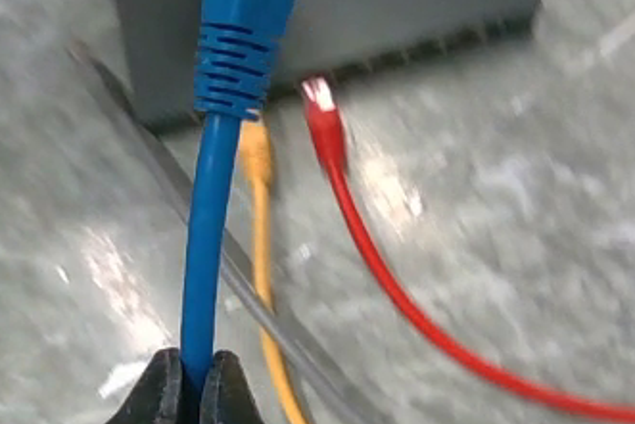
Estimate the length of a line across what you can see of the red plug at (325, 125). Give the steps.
Real span: about 3.8 cm
Opposite edges: (313, 80), (339, 174)
Span in the image = sqrt((339 - 313)^2 + (174 - 80)^2) = 98 px
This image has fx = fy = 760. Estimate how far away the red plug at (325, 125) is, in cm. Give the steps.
Depth = focal length * real span / span in the image = 760 * 3.8 / 98 = 29.5 cm
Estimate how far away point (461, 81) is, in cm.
30.0
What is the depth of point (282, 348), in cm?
30.2
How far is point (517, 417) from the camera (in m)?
0.28
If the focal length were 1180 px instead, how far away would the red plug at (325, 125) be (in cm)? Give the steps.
Depth = focal length * real span / span in the image = 1180 * 3.8 / 98 = 45.8 cm
